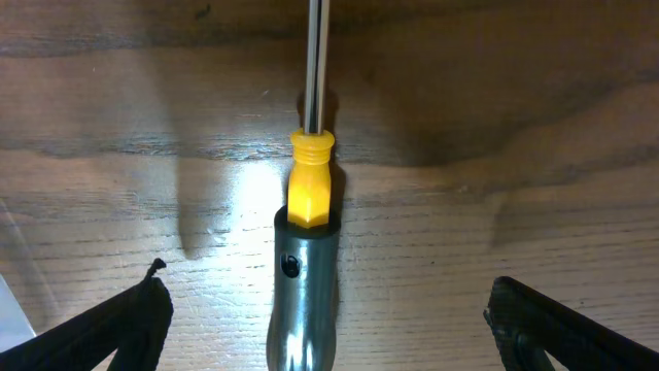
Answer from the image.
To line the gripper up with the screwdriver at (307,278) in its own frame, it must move 1 centimetre up.
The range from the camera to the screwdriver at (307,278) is 9 centimetres.
